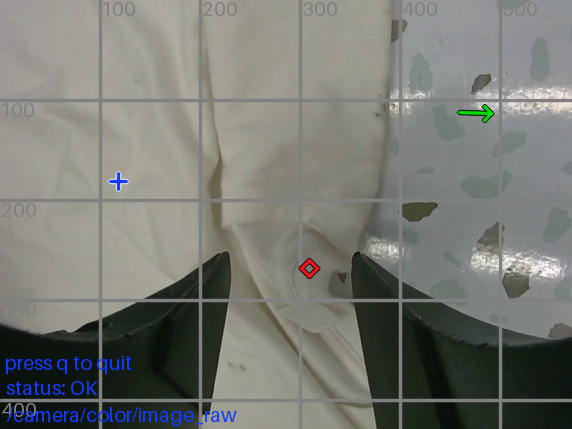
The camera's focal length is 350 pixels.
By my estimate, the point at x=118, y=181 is 25.8 cm from the camera.
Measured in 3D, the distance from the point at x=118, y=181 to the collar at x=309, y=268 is 15.8 cm.
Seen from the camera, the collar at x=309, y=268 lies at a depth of 20.4 cm.
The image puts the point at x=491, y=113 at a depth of 16.4 cm.
